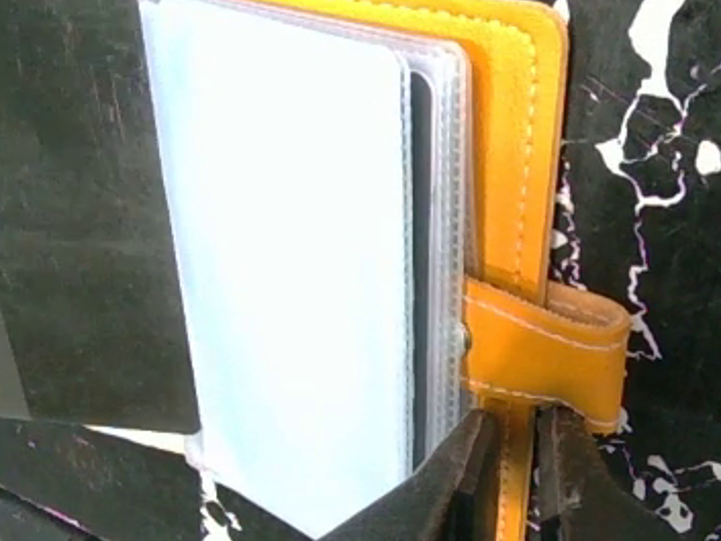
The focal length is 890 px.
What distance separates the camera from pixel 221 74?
0.140 meters

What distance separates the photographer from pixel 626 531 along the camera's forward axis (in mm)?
86

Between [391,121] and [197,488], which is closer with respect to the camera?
[391,121]

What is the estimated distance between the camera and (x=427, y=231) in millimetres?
129

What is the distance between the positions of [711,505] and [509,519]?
38 millimetres

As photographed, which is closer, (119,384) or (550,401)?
(550,401)

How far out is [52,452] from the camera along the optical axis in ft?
0.783

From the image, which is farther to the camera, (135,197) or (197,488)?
(197,488)

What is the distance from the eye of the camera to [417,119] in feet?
0.398

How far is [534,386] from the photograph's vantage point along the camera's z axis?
140 mm

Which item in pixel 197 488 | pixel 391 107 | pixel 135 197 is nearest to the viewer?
pixel 391 107

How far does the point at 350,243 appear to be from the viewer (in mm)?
135

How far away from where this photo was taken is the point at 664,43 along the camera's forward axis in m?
0.113

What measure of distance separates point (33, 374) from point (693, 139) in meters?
0.135

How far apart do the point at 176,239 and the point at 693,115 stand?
90 mm

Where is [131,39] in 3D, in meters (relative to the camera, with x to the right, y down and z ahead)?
(-0.034, -0.035, 0.149)

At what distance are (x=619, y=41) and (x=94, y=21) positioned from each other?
8.1 centimetres

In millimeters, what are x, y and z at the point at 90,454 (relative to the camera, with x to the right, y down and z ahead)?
(-63, 45, 230)

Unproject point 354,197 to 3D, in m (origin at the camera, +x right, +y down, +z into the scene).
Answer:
(0.000, -0.010, 0.131)

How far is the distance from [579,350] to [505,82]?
1.62 inches

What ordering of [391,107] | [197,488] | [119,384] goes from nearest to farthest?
1. [391,107]
2. [119,384]
3. [197,488]

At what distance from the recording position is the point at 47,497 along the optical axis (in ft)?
0.824

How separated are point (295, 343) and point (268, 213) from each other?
0.89 inches
